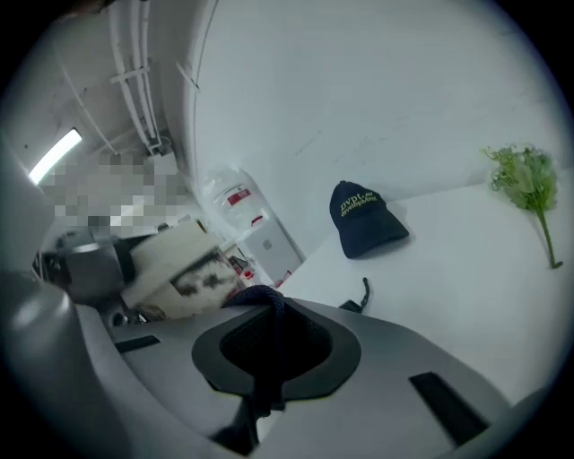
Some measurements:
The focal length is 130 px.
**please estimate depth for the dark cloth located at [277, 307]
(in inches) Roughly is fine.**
4 in.

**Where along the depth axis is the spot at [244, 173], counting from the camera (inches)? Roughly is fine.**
36 in.

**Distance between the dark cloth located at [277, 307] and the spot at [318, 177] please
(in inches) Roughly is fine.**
21 in.

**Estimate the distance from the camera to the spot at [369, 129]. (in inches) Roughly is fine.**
12 in.

